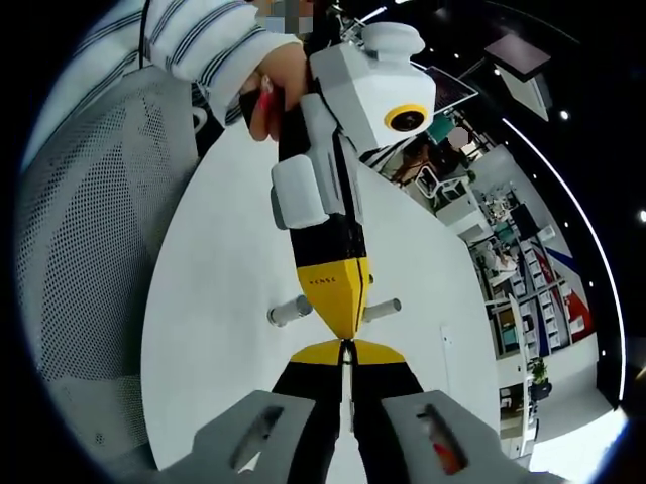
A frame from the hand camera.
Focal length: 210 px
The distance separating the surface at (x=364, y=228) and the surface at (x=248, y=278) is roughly 10 inches.
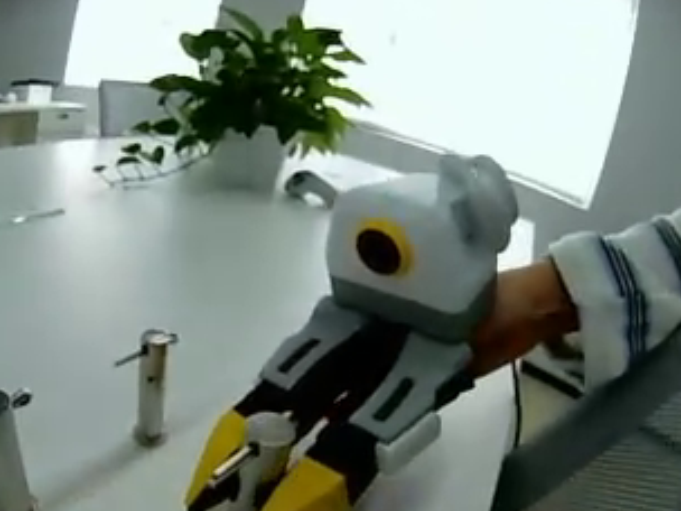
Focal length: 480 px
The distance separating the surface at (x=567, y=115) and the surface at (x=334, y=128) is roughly 68 inches.
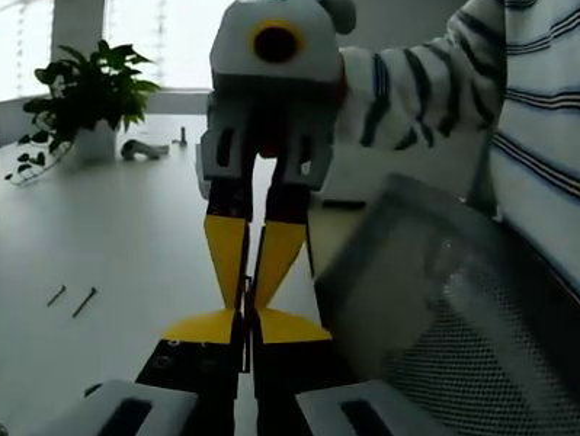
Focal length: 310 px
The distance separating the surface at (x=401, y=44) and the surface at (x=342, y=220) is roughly 59 inches.
